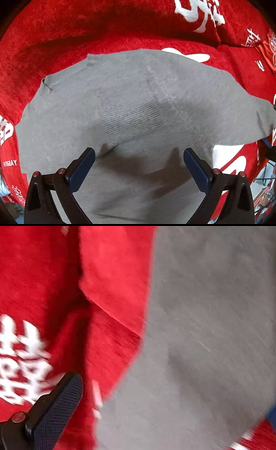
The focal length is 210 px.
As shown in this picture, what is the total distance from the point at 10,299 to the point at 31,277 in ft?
0.169

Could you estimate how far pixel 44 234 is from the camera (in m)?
0.256

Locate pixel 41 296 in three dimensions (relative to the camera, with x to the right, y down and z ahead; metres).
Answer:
(-0.153, -0.061, 0.297)

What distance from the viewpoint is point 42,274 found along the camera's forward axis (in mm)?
284

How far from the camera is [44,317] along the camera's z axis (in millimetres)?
310

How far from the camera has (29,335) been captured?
12.31 inches

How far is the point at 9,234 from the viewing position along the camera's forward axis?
9.41 inches

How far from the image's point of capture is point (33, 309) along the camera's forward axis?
30.0 centimetres

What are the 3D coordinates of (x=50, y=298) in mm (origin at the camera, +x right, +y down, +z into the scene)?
(-139, -58, 303)

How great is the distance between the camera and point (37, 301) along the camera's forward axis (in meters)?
0.298

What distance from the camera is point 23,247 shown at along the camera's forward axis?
256mm

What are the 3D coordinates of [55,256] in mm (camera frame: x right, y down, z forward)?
(-127, -117, 277)

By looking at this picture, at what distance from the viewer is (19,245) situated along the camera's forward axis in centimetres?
25.3
